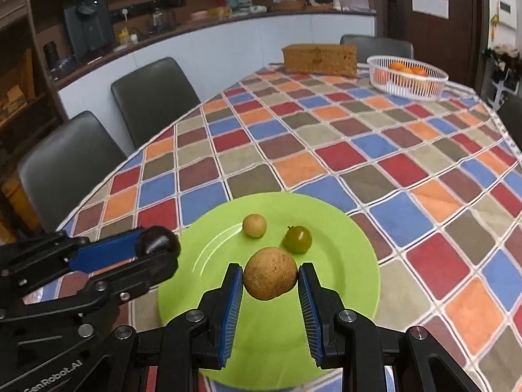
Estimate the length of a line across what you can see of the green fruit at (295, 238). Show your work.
Physical size ≈ 2.8 cm
Endpoints: (285, 234), (311, 244)
Size in pixels = √((311 − 285)² + (244 − 234)²) = 28 px
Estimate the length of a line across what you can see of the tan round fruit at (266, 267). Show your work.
Physical size ≈ 2.6 cm
Endpoints: (258, 250), (279, 295)
Size in pixels = √((279 − 258)² + (295 − 250)²) = 50 px
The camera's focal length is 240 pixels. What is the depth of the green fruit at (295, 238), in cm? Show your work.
Distance = focal length × physical size / size in pixels = 240 × 2.8 / 28 = 24.0 cm
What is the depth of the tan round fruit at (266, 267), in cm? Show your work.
Distance = focal length × physical size / size in pixels = 240 × 2.6 / 50 = 12.5 cm
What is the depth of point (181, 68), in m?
1.062
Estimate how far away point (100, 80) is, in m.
0.708
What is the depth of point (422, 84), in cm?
52.1
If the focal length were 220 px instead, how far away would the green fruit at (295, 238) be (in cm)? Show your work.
Distance = focal length × physical size / size in pixels = 220 × 2.8 / 28 = 22.0 cm
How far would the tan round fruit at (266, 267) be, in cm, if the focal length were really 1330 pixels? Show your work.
Distance = focal length × physical size / size in pixels = 1330 × 2.6 / 50 = 69.2 cm
